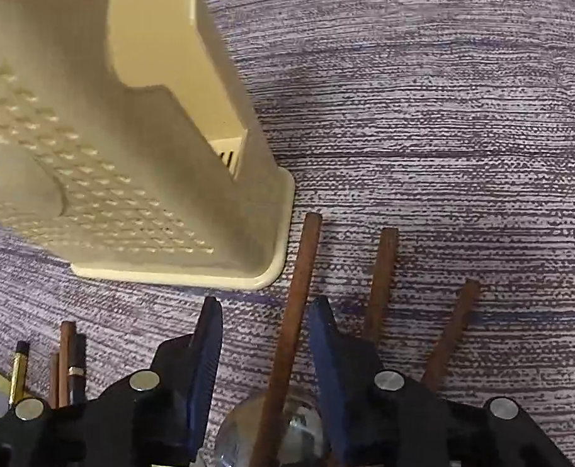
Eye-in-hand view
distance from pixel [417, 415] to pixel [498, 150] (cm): 13.7
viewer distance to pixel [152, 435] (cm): 6.9
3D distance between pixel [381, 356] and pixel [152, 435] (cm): 9.5
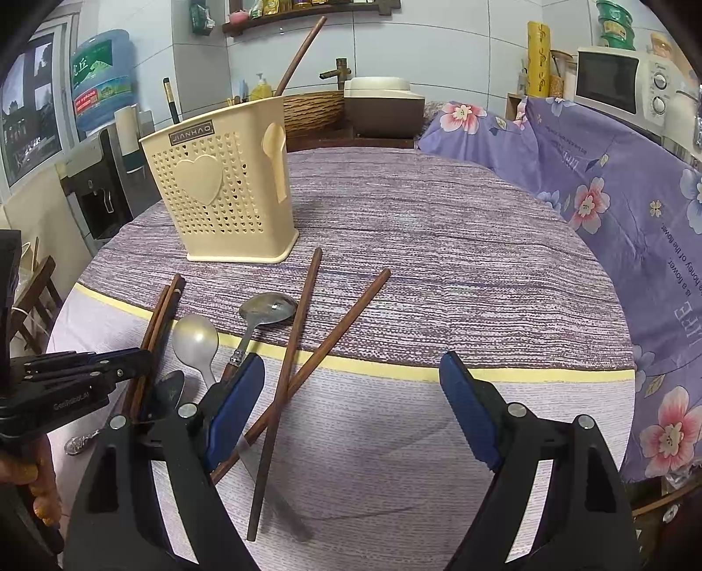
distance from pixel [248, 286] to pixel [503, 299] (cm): 22.6
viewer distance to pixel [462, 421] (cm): 8.1
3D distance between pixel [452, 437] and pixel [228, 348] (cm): 16.6
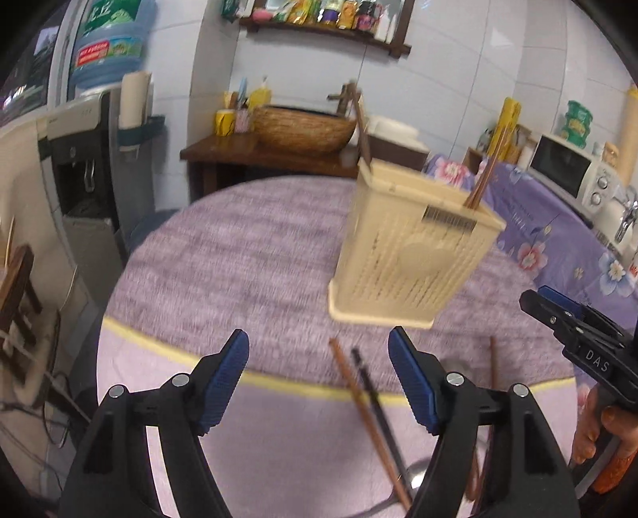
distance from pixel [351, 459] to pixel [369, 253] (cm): 17.4
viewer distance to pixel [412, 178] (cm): 22.2
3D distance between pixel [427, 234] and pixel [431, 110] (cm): 117.9
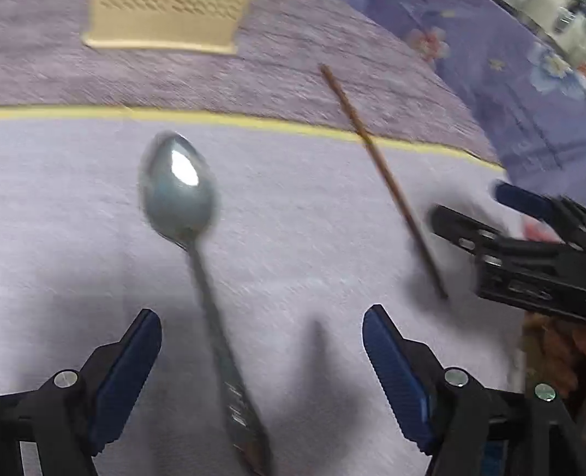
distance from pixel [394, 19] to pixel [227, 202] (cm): 96.8
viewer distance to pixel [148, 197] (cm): 14.2
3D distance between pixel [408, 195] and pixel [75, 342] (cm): 22.4
